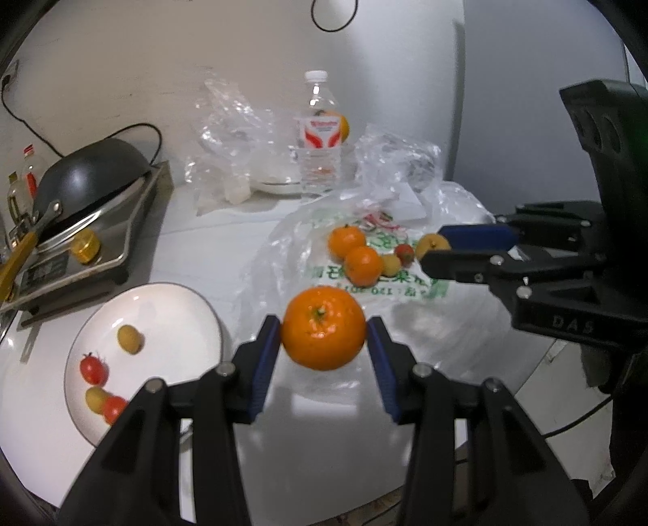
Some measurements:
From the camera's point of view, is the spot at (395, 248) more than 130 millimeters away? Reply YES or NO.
YES

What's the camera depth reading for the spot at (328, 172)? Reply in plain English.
Close to 354 millimeters.

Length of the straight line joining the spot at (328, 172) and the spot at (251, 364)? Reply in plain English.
It comes to 324 millimeters.

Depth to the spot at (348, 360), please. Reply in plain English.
The spot at (348, 360) sits about 111 millimeters away.

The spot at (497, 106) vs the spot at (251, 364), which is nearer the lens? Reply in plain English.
The spot at (251, 364) is nearer.

